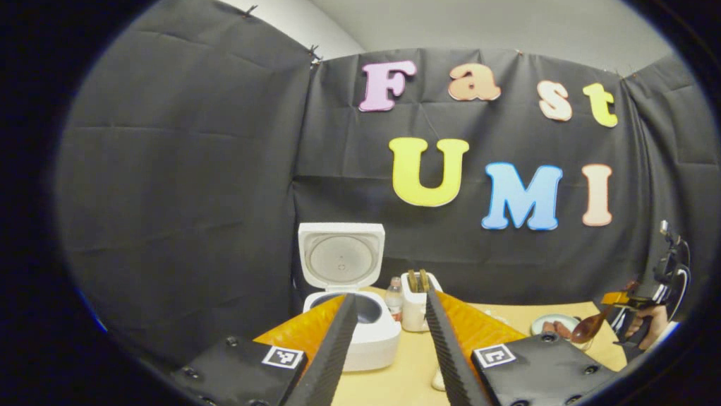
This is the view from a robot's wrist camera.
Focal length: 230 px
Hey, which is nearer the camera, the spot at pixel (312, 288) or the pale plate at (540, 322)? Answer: The pale plate at (540, 322)
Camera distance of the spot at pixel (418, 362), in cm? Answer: About 50 centimeters
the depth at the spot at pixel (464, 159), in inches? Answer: About 35 inches
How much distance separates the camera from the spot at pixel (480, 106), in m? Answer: About 0.84 meters
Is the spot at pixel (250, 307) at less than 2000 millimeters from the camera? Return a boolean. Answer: True
